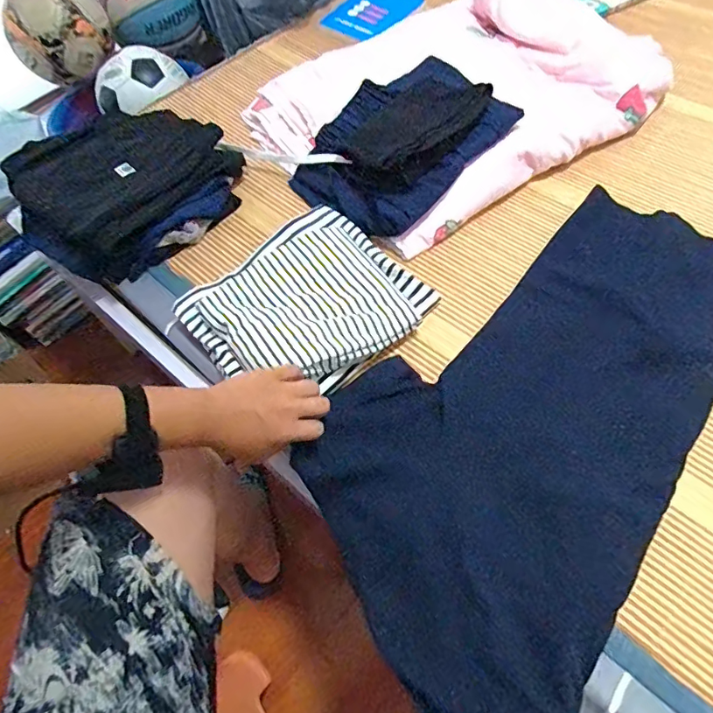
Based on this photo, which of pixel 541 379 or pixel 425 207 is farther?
pixel 425 207

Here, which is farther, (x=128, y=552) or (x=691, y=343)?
(x=691, y=343)

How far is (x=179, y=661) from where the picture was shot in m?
0.495

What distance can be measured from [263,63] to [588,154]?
64.8cm

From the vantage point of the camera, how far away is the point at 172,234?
0.727 m

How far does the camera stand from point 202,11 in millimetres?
1162

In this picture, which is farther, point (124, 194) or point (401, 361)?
point (124, 194)

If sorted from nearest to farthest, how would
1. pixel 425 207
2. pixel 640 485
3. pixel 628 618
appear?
1. pixel 628 618
2. pixel 640 485
3. pixel 425 207

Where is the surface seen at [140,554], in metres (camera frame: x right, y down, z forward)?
(-0.204, 0.186, 0.483)

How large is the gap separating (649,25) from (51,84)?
130.8 centimetres

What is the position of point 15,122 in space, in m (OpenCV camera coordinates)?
(-0.608, -0.418, 0.886)

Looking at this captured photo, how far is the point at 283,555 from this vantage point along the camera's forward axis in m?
0.907

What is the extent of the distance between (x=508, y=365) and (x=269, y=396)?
0.966 ft

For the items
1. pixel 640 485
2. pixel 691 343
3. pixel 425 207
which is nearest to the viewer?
pixel 640 485

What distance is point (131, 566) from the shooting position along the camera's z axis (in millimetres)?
477

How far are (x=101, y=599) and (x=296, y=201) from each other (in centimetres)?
60.0

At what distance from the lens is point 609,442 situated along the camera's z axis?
554 mm

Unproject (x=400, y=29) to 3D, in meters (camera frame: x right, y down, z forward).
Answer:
(0.084, -0.630, 0.940)

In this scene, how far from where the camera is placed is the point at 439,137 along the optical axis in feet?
2.271

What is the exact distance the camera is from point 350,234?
706 millimetres

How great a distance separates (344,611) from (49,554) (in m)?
0.568

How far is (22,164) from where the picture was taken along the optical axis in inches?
29.17

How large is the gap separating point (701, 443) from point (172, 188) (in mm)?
753
